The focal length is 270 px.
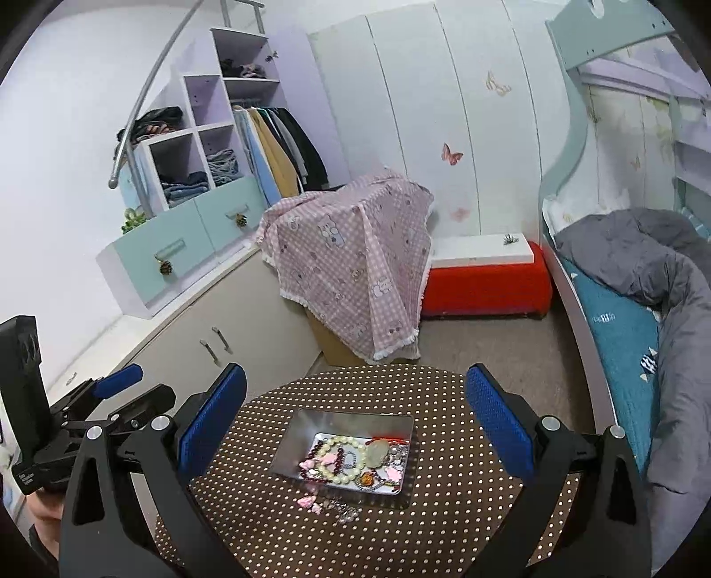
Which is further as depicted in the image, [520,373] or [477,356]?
[477,356]

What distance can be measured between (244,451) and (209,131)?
121.8 centimetres

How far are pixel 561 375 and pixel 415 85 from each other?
164.2 centimetres

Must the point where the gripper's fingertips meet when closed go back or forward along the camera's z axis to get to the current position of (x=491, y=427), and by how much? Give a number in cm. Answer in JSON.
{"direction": "back", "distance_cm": 4.8}

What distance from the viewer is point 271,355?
1134 mm

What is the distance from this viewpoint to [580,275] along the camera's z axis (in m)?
0.848

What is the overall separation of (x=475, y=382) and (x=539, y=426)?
3.7 cm

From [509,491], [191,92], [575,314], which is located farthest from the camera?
[191,92]

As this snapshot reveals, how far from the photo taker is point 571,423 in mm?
745

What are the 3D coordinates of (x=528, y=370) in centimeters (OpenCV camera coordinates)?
(81.7, 37.6, 106.1)

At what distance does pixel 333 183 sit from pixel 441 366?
1.190 metres

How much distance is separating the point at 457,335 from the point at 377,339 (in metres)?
0.615

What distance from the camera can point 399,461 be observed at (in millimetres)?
277

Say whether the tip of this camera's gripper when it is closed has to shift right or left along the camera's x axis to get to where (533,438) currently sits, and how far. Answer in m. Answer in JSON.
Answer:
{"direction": "right", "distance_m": 0.051}

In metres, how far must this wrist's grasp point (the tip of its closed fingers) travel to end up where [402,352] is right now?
1.064

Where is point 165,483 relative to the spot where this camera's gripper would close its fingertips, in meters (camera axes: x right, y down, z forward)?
(-0.046, 0.010, -0.088)

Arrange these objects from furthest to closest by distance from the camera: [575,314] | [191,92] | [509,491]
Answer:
[191,92]
[575,314]
[509,491]

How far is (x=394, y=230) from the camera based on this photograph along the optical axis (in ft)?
3.704

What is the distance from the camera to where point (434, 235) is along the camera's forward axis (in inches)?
63.87

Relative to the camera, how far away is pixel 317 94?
4.245ft

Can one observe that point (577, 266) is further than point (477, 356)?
No

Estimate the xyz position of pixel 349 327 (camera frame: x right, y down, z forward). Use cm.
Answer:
(-1.8, 16.0, 118.4)

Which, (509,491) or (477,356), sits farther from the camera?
(477,356)

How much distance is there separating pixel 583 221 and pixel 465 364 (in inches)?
37.47

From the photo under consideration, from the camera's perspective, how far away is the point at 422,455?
28.0 cm

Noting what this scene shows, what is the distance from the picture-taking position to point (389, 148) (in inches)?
56.12

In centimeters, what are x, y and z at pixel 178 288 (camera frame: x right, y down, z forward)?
(-63.3, -0.5, 84.6)
